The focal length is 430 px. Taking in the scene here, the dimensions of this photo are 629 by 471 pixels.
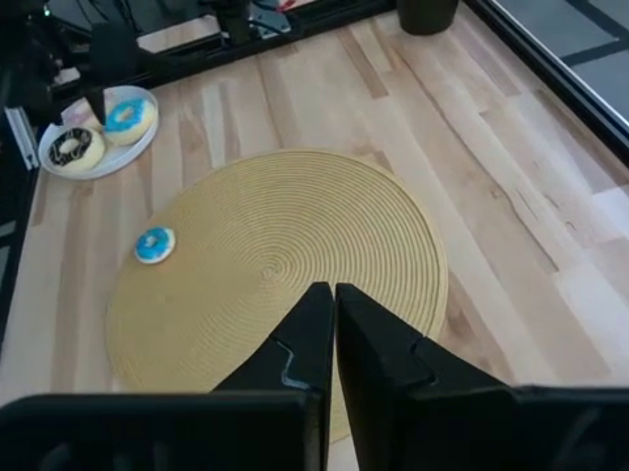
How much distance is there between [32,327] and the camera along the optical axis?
0.479 m

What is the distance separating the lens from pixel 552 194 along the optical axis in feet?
1.507

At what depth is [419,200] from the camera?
0.484 m

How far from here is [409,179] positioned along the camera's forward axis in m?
0.504

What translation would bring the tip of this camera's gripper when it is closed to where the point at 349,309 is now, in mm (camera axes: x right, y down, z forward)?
(1, -2, -18)

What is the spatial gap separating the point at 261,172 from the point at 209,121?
153mm

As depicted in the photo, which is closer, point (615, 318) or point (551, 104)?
point (615, 318)

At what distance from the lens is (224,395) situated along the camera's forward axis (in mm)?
36

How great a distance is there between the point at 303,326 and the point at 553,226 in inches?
17.05

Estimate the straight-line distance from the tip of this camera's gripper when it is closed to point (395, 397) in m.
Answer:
0.044

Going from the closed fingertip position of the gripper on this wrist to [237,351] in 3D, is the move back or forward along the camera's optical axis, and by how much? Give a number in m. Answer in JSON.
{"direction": "forward", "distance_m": 0.308}

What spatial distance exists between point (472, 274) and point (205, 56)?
55.3cm

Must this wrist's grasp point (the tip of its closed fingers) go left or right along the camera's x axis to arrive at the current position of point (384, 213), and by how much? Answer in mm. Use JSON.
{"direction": "right", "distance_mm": 71}

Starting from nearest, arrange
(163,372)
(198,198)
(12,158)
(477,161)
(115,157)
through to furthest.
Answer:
(163,372), (477,161), (198,198), (115,157), (12,158)

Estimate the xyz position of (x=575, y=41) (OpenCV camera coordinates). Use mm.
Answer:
(1129, -841, 1853)

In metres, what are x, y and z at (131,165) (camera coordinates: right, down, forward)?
(-0.267, -0.102, 0.610)

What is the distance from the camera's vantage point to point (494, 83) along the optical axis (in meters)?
0.571

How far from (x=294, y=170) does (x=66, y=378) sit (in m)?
0.347

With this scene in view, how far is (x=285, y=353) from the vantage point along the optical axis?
6.9 cm

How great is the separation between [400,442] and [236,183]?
50.5 cm

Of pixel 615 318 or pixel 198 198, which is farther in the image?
pixel 198 198

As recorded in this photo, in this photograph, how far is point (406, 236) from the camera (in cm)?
45.8

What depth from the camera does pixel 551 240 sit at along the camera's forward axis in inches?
16.91

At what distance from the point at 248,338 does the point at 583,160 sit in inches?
16.23

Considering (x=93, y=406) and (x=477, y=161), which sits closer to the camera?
(x=93, y=406)

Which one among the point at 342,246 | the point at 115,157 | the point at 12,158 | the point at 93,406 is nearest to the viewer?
the point at 93,406

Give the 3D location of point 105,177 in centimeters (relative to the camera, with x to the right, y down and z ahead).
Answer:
(-30.3, -8.5, 60.5)
